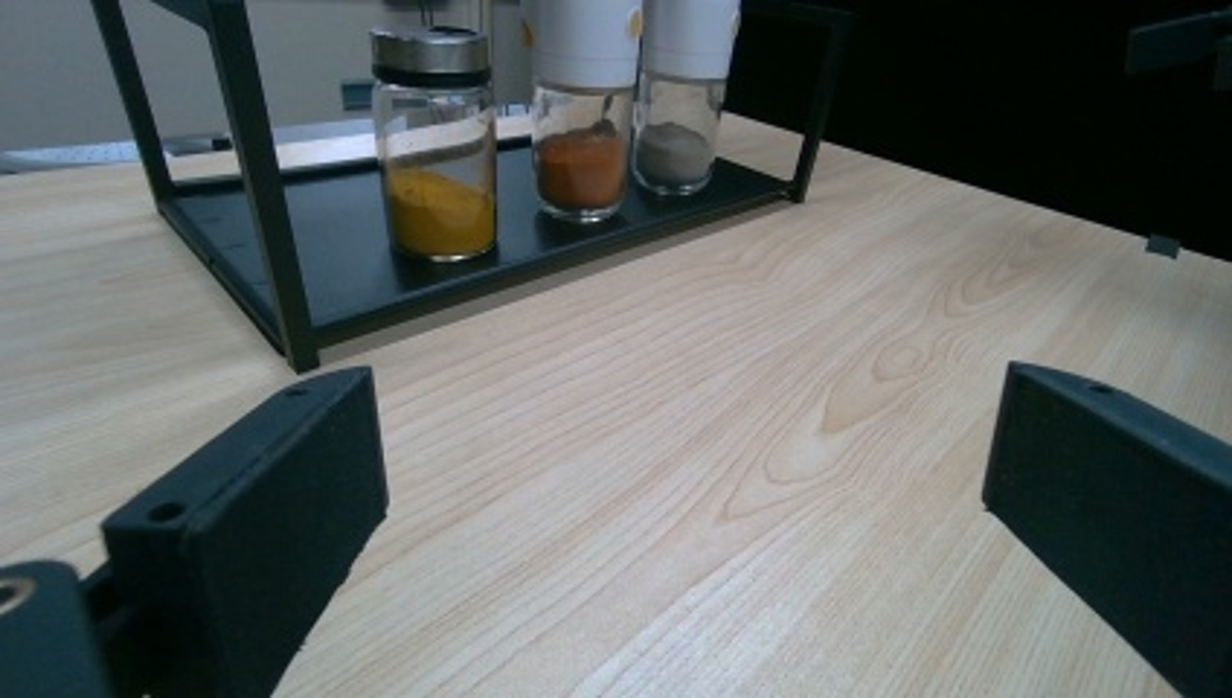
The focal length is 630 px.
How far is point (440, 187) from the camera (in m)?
0.338
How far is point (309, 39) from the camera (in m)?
1.492
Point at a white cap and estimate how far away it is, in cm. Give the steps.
Position in the image: (582, 33)
Edges: (533, 43), (637, 43)
Apparent size = 637 − 533 = 104 px
Real size ≈ 6.2 cm
Depth = focal length × real size / apparent size = 630 × 6.2 / 104 = 37.6 cm
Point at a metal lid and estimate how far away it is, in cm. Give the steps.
Position in the image: (434, 56)
Edges: (373, 56), (486, 56)
Apparent size = 486 − 373 = 113 px
Real size ≈ 5.4 cm
Depth = focal length × real size / apparent size = 630 × 5.4 / 113 = 30.1 cm
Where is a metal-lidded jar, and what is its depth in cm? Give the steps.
Position in the image: (434, 123)
Edges: (380, 147), (496, 141)
Apparent size = √((496 − 380)² + (147 − 141)²) = 116 px
Real size ≈ 6.1 cm
Depth = focal length × real size / apparent size = 630 × 6.1 / 116 = 33.1 cm
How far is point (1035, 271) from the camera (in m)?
0.461
